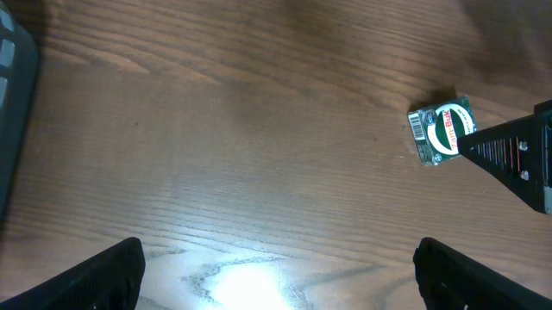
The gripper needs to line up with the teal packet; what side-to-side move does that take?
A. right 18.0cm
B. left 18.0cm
A

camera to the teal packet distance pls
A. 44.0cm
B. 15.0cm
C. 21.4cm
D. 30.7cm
D

